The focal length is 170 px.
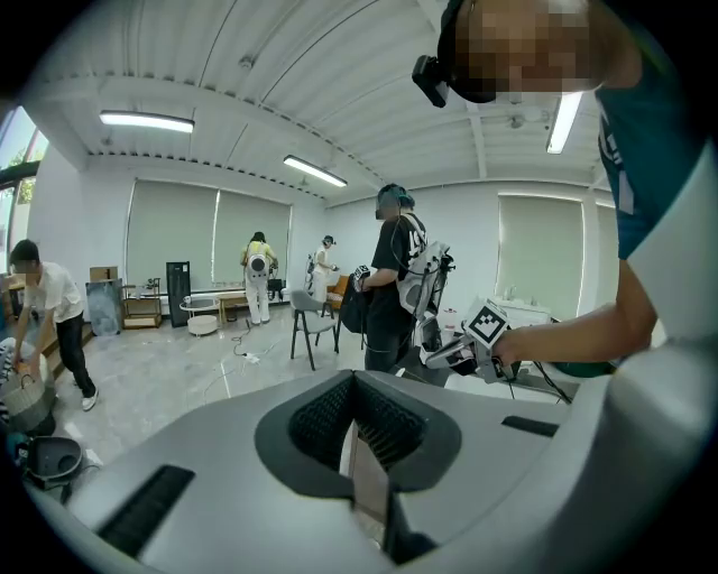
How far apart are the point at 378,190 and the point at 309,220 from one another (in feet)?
6.798

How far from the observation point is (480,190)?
7.476 feet

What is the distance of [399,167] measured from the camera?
255.5 cm

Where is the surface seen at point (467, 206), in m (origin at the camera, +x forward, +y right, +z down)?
(2.467, 1.919, -1.381)

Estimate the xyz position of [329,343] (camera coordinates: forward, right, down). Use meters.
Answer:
(2.283, -0.380, 0.805)

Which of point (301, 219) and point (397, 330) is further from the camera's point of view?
point (301, 219)

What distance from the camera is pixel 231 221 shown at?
9.680 ft

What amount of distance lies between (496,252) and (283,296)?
4.607 metres

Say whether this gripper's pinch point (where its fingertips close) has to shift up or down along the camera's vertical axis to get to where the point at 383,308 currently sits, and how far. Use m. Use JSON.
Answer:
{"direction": "down", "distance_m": 0.071}

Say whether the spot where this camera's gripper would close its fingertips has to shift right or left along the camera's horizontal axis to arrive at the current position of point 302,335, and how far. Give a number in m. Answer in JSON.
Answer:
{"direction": "left", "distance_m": 0.823}

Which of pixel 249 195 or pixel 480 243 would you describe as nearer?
pixel 480 243

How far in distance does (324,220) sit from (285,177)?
1700 millimetres

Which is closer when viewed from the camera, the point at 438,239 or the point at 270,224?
the point at 438,239

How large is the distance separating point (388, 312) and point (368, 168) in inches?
114.43

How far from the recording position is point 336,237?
14.473 ft

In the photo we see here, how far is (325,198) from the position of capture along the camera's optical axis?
4402mm

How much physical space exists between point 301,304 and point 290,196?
3.185 metres

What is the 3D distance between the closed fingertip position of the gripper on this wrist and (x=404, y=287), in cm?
80.8

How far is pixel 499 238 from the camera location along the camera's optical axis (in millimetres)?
2226

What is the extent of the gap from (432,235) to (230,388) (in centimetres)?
357.8

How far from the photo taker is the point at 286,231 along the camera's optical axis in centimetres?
401.1

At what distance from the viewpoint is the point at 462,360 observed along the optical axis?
30.0cm

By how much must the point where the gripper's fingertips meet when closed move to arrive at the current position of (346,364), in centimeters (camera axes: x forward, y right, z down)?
(169.8, -12.5, 83.8)

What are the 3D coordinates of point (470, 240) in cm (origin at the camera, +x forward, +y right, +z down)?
(251.2, 194.5, -78.3)

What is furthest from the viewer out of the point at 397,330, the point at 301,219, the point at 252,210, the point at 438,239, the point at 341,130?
the point at 301,219

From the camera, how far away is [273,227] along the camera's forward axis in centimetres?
371.3

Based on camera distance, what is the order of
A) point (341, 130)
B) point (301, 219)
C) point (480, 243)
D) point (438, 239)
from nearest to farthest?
1. point (341, 130)
2. point (480, 243)
3. point (438, 239)
4. point (301, 219)
